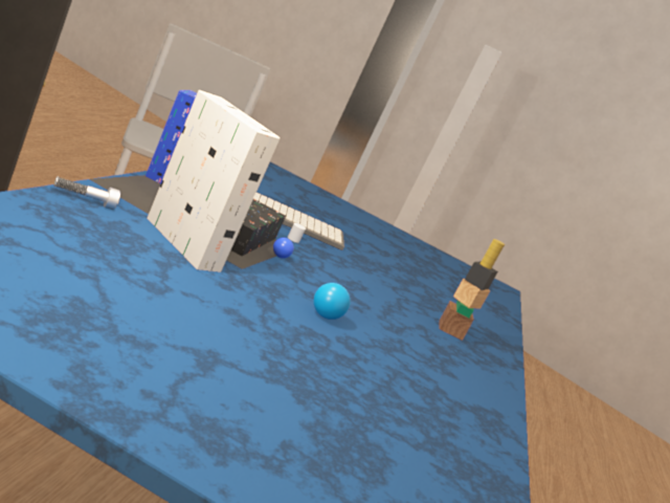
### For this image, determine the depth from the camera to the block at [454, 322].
I'd say 157 centimeters.

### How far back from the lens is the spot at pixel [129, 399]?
Around 83 centimeters.

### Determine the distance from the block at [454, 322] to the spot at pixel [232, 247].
Somewhere around 50 centimeters.

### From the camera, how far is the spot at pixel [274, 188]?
I'd estimate 210 centimeters.

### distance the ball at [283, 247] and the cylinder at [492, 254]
Roughly 44 centimeters.

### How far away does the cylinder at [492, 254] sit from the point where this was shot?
Roughly 155 centimeters.

